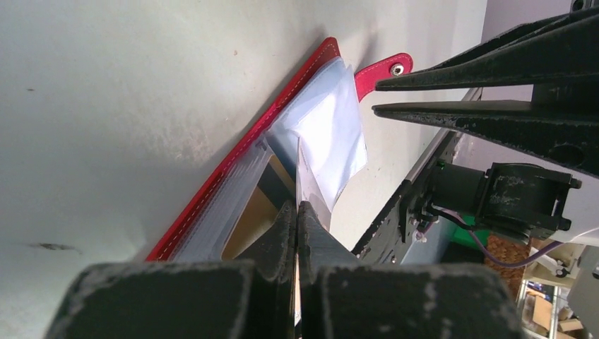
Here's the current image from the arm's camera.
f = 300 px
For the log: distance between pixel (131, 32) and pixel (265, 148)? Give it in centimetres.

Around 6.9 centimeters.

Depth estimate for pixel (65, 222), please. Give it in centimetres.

I'd say 9.5 centimeters.

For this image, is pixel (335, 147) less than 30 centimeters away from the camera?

yes

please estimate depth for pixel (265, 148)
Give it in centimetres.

It's about 14.4 centimeters away.

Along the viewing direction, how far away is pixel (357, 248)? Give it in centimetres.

Maybe 29.8 centimeters.

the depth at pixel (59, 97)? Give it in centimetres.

8.6 centimeters, roughly.

